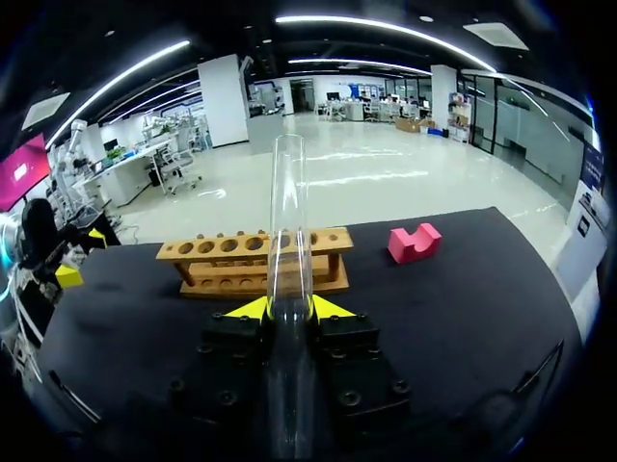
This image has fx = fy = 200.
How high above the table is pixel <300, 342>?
132 mm
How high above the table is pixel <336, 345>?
145 mm
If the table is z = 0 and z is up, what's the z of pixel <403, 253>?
22 mm
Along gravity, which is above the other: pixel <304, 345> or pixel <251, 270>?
pixel <304, 345>
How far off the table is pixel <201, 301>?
0 mm
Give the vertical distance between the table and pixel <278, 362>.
127 mm
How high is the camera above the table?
224 mm
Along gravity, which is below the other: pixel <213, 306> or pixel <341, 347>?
pixel <213, 306>
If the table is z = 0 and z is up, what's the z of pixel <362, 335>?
147 mm
